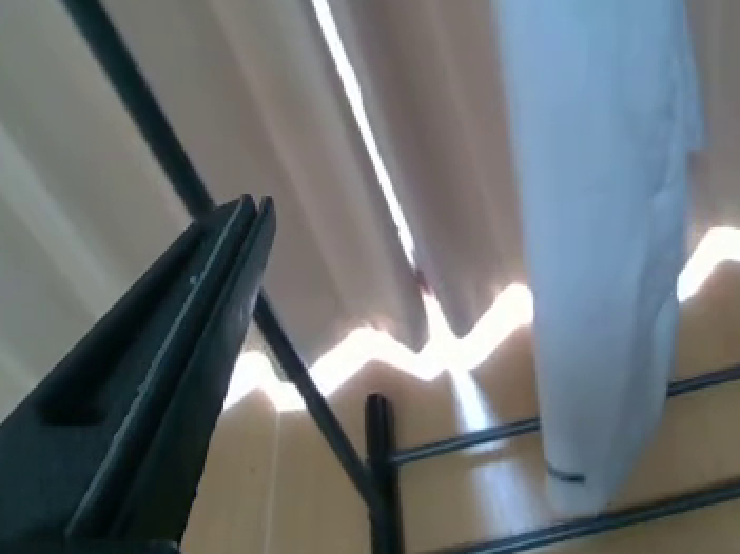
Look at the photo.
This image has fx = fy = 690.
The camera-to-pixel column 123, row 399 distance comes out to 12.0 centimetres.
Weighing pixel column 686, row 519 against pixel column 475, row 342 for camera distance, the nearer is pixel column 686, row 519.
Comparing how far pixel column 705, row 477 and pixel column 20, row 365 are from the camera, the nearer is pixel column 705, row 477.
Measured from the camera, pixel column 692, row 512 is 78.7 centimetres away.
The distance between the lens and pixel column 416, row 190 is 86.7 centimetres.
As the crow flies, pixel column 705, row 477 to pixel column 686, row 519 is 5.9 centimetres.
